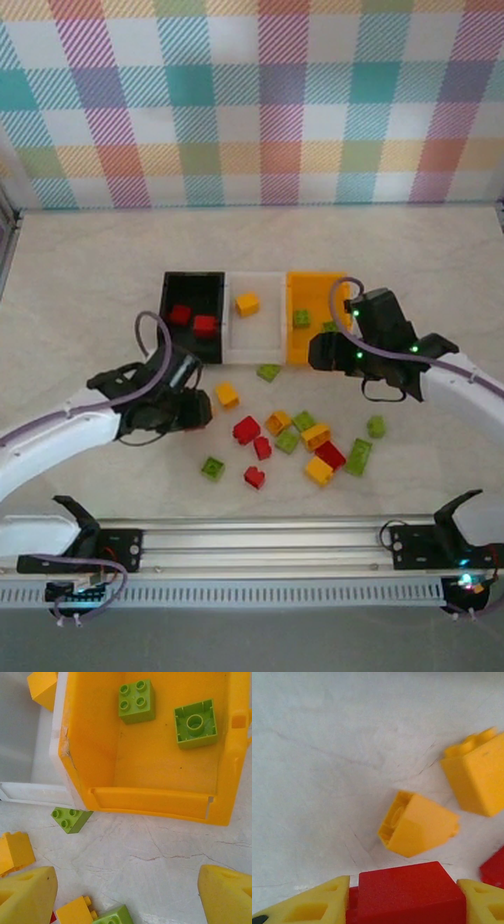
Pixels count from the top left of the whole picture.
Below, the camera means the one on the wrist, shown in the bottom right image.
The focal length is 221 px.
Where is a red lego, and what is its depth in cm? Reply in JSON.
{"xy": [411, 910], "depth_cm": 6.8}
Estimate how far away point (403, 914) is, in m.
0.07
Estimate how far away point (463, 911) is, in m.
0.06
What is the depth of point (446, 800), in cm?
14.8
